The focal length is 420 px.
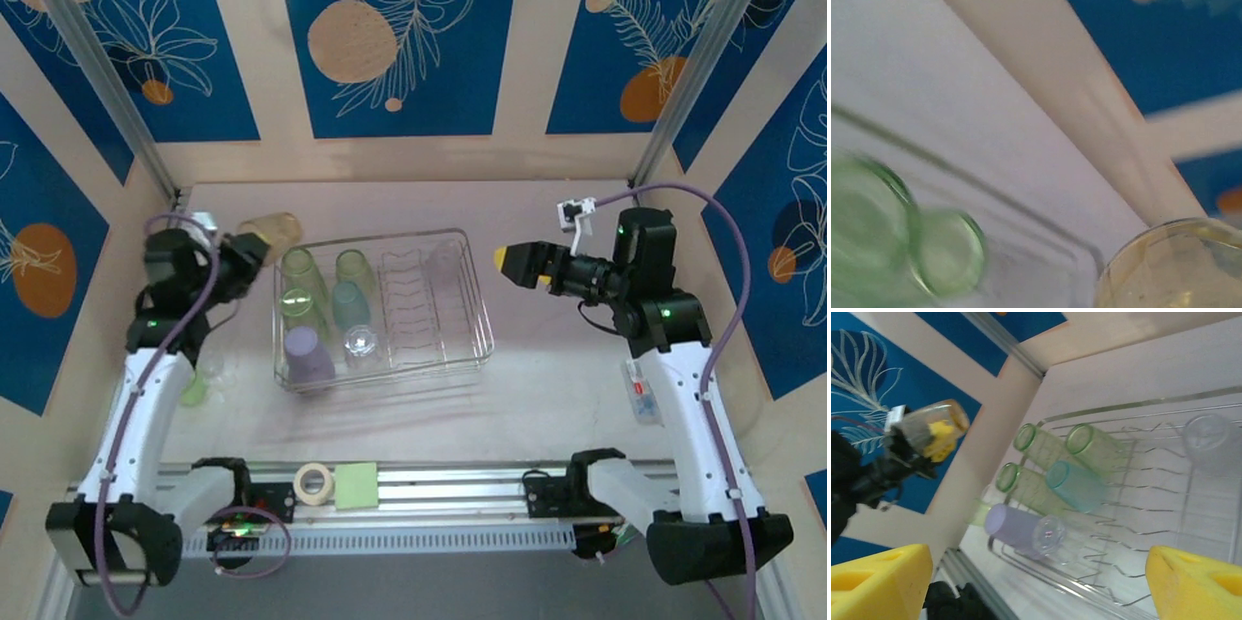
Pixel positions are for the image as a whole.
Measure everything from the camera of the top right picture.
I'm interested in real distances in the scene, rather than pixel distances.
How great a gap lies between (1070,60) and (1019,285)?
1.042 ft

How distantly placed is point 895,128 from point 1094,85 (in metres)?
0.319

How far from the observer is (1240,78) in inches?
23.07

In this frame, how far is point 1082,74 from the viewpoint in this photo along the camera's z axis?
62.4 cm

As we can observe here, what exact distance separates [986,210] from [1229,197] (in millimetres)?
576

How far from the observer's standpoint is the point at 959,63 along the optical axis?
0.532m

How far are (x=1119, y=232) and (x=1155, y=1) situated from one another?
44.7cm

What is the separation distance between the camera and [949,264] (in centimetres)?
29.0

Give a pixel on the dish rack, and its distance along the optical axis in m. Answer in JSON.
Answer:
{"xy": [1001, 206], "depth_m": 0.530}

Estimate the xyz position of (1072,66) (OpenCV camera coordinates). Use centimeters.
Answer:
(5.3, -12.6, 61.4)

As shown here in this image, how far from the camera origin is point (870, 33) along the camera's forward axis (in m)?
0.433

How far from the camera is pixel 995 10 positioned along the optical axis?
558mm

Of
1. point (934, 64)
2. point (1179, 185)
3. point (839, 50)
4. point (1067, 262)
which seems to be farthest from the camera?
point (1179, 185)

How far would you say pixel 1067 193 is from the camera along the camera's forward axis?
0.677 m

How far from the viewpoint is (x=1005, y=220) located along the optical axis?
52.9 cm

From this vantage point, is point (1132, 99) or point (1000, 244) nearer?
point (1000, 244)

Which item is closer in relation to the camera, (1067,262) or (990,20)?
(990,20)

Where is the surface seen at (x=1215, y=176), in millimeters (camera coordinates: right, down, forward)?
(347, 42, 786)
